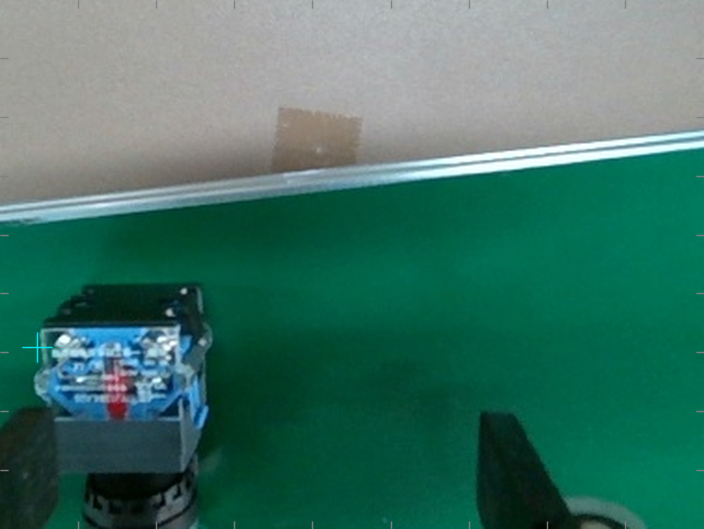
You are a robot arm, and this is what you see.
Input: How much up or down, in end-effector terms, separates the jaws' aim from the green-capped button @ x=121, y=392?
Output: up 0.007 meters
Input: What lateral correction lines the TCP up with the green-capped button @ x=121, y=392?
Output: left 0.036 meters
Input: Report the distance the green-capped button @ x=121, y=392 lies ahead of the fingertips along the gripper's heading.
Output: 0.006 meters
